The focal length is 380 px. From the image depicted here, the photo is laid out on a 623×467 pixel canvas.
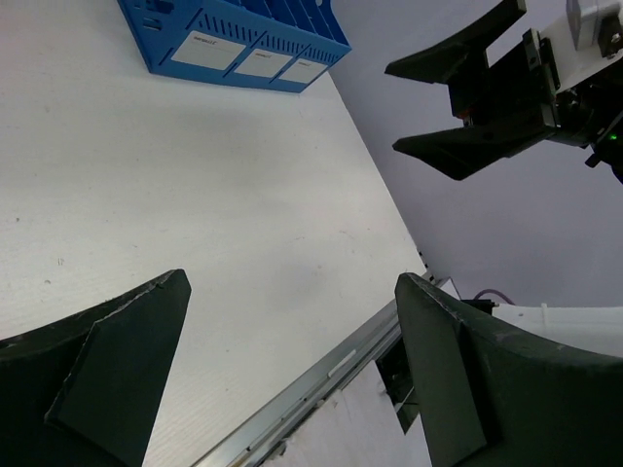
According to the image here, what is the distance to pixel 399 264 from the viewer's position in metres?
0.732

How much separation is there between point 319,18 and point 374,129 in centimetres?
31.8

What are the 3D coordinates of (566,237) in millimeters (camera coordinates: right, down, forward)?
(498, 1, 718)

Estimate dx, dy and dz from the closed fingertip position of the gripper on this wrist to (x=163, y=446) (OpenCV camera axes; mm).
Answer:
(-112, 158, 167)

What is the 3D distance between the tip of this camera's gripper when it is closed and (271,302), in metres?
0.321

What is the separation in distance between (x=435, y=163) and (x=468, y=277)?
1.822 feet

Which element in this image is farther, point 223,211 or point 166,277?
point 223,211

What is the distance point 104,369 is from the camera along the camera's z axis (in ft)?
0.294

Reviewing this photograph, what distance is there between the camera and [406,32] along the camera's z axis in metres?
0.797

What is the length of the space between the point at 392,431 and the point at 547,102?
451 mm

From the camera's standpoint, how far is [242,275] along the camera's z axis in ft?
1.466

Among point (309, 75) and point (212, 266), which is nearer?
point (212, 266)

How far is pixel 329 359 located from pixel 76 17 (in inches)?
19.65

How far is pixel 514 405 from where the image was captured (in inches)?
2.62

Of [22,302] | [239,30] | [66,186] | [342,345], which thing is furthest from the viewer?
[342,345]

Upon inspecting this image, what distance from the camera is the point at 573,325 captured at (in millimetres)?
477

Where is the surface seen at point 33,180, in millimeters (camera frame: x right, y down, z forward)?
(-231, -49, 323)

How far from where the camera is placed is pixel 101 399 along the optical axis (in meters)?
0.089

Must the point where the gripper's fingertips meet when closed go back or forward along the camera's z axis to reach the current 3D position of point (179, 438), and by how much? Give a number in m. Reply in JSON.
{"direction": "forward", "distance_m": 0.178}

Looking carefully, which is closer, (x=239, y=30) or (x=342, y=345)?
(x=239, y=30)

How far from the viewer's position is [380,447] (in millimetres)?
501

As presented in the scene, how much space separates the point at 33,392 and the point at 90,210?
322 mm

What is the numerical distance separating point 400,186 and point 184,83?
54.0 cm

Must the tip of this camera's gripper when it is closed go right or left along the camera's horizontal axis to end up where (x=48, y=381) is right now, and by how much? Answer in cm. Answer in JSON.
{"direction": "left", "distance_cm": 4.2}

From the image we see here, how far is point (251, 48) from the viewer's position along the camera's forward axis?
0.499 meters

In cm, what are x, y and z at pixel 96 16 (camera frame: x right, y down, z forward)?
(-24.0, -25.6, 43.7)

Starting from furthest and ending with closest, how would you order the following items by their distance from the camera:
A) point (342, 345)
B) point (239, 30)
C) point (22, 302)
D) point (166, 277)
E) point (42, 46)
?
point (342, 345)
point (239, 30)
point (42, 46)
point (22, 302)
point (166, 277)
